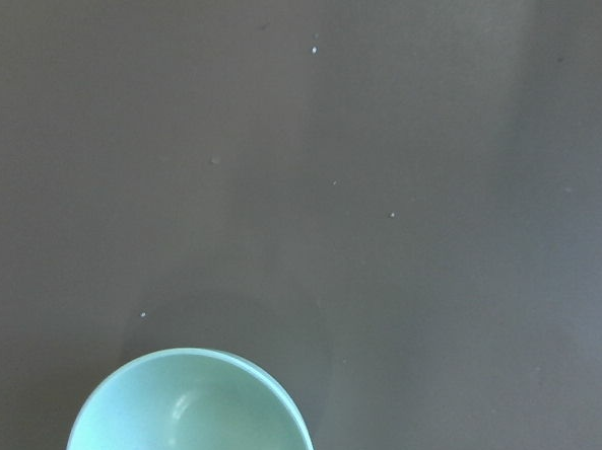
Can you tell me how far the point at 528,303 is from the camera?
0.869 ft

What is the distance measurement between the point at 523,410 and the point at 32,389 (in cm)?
30.1

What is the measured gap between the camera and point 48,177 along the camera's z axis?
309 mm

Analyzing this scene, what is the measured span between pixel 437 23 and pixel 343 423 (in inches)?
9.56

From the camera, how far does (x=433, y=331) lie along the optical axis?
27.1 centimetres

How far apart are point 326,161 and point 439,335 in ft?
0.40

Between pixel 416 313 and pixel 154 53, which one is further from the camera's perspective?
pixel 154 53

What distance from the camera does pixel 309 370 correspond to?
0.28m

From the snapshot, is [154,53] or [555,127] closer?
[555,127]

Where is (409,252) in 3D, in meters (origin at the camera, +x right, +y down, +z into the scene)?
(0.064, 0.016, 0.275)

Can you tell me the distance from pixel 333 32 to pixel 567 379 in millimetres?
243

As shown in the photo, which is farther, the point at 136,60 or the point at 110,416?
the point at 136,60

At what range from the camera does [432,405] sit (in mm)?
270

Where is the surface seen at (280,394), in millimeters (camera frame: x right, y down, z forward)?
(-11, 91, 251)

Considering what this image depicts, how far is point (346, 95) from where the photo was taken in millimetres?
283

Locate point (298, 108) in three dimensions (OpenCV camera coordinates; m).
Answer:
(-0.001, -0.071, 0.287)

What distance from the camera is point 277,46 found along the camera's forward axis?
0.29 metres

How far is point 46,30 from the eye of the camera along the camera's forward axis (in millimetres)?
313

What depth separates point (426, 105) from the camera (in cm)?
27.7

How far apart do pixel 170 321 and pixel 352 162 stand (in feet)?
0.49

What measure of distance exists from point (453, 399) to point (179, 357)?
0.16 m
